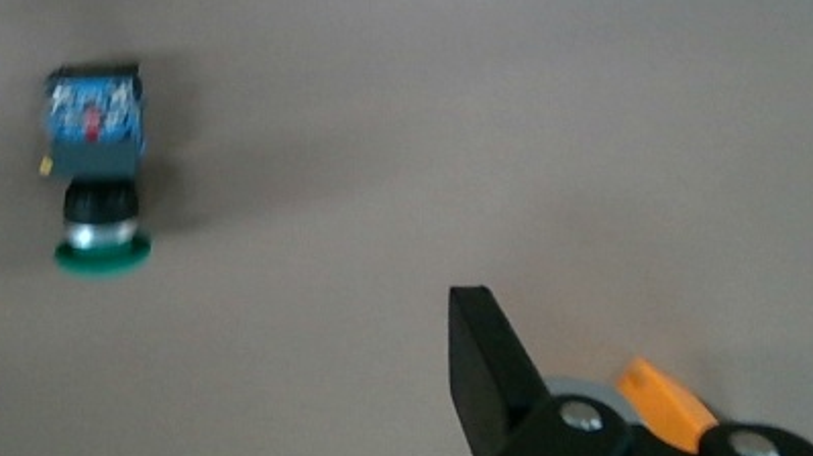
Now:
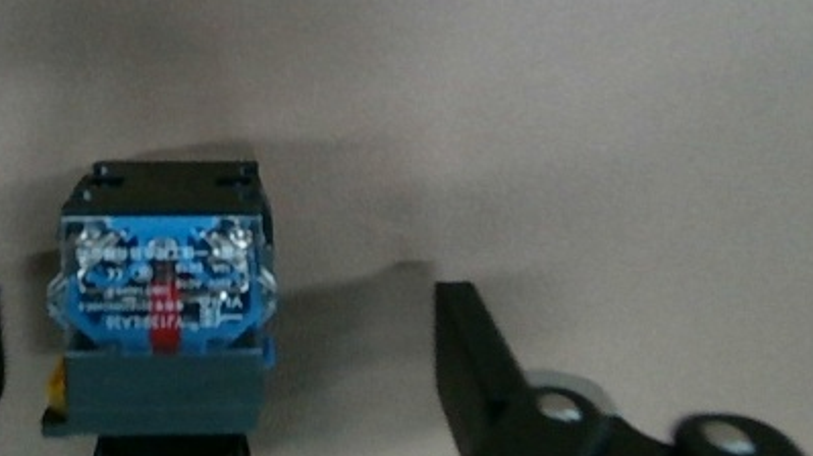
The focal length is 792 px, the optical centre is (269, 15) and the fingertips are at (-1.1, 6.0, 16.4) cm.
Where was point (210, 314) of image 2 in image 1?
[110, 125]
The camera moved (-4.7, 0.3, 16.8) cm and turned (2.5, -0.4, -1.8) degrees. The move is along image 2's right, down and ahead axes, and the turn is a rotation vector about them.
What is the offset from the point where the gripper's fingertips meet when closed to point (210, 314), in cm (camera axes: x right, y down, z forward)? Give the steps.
In image 1: (110, 125)
Lens distortion: small
Without the rotation = (110, 125) rotated by (-2.5, 0.4, 1.8) degrees = (111, 155)
Shift in y = 155 - 314 = -159 px
Pixels from centre = 155 - 15 = 140 px
Depth = (focal length · move down - pixels from centre · move ahead) / shift = (792 · 0.3 - 140 · 16.8) / (-159) = (237.6 - 2352) / (-159) = -2114.4 / (-159) = 13.3 cm
Right of the camera = (x - centre x) · depth / focal length = (210 - 269) · 13.3 / 792 = -1.0 cm
Down from the camera = (y - centre y) · depth / focal length = (314 - 15) · 13.3 / 792 = 5.0 cm
Offset = (right, down, depth) - fingertips = (-1.0, 5.0, 13.3) - (-1.1, 6.0, 16.4) = (0.1, -1.0, -3.1) cm
Is that point where the fingertips would close? maybe
